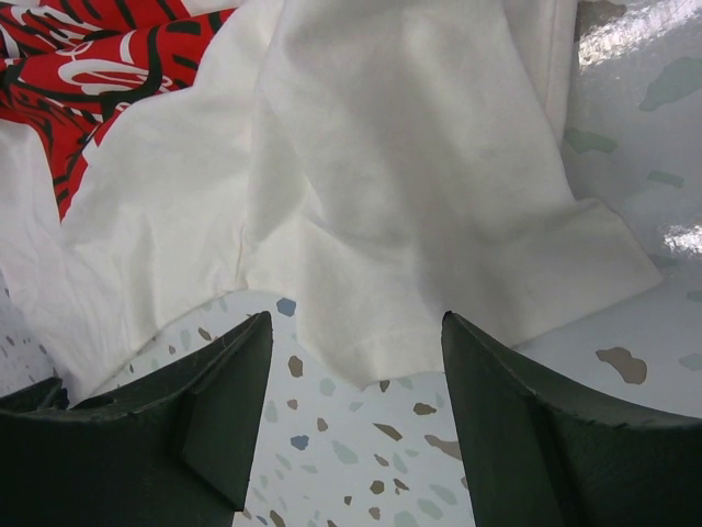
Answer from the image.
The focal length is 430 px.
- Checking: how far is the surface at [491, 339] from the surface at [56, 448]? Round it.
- approx 10 centimeters
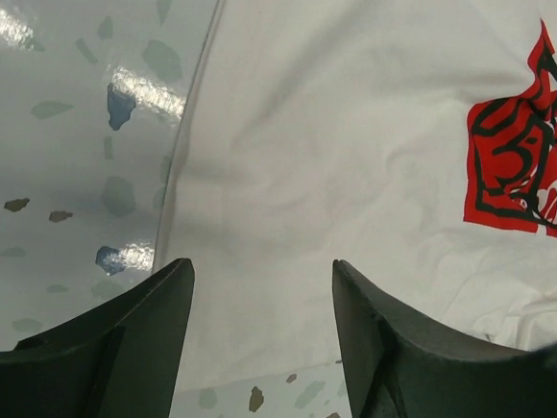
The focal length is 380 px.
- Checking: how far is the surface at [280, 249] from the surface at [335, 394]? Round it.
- approx 14 centimeters
